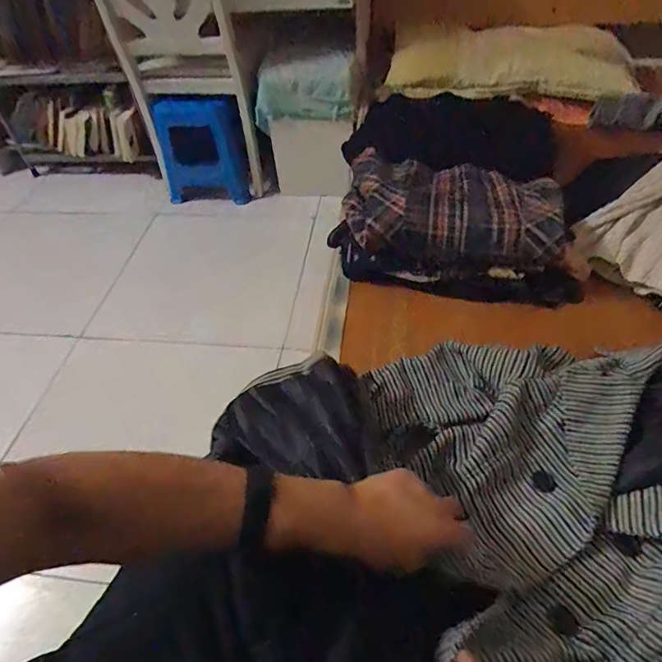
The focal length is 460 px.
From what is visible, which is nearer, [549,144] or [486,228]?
[486,228]

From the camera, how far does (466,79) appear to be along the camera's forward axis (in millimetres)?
1322

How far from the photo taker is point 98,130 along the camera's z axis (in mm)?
1877

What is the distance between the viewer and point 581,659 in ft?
1.64

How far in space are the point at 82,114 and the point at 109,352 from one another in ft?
3.58

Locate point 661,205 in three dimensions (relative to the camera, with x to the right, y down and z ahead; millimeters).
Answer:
(647, -245, 906)

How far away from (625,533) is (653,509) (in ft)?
0.16

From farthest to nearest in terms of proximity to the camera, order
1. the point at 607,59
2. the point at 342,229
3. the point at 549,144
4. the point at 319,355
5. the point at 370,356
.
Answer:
the point at 549,144 > the point at 607,59 > the point at 342,229 > the point at 370,356 > the point at 319,355

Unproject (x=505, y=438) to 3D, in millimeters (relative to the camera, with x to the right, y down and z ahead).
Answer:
(241, 148, 638)

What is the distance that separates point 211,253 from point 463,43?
1072mm

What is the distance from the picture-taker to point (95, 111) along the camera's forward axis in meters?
1.76

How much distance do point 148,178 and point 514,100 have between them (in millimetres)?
1340

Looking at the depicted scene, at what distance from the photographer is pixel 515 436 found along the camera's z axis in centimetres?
64.2

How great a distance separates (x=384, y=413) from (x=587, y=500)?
0.934ft

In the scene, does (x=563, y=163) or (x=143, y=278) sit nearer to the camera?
(x=563, y=163)

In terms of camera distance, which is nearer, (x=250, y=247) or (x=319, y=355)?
(x=319, y=355)

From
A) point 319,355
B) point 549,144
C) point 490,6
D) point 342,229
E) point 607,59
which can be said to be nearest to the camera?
point 319,355

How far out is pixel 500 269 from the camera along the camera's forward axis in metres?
0.85

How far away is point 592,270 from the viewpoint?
0.89 m

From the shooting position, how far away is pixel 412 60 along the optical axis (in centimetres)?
132.2

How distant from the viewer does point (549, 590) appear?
0.54 meters

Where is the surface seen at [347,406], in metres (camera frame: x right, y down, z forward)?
(0.024, 0.105, 0.648)

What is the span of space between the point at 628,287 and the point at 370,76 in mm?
984
